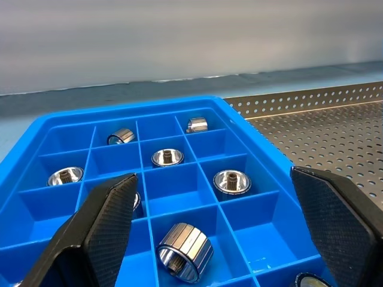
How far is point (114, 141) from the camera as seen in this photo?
29.6 centimetres

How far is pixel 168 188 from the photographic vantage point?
0.830ft

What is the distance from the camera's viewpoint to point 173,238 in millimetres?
172

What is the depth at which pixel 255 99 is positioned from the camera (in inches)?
18.34

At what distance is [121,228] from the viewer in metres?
0.082

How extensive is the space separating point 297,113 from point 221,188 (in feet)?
1.170

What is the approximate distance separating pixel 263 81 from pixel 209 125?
34.3 cm

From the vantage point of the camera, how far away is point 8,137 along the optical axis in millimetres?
378

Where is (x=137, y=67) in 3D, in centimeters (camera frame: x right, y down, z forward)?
(-13.3, -19.1, 57.8)

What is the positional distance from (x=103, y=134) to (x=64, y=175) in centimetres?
8.3

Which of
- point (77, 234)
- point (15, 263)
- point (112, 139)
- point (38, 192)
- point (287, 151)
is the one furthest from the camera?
point (287, 151)

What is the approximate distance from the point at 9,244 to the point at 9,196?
1.50 inches

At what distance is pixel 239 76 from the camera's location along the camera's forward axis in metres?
0.641

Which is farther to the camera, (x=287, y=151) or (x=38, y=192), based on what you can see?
(x=287, y=151)

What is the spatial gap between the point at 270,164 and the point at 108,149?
17.5 centimetres

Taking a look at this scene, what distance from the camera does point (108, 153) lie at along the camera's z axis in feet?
0.883

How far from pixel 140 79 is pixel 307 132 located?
1.335 feet

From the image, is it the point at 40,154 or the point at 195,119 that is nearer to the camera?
the point at 40,154

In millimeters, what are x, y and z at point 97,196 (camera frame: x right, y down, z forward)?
(-30, 16, 75)

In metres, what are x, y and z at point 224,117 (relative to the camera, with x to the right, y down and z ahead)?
(0.042, -0.036, 0.306)

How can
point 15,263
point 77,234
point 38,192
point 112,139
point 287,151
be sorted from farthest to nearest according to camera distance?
point 287,151 → point 112,139 → point 38,192 → point 15,263 → point 77,234

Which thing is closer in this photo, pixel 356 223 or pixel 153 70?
pixel 356 223

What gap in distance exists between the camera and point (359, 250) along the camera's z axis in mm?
62
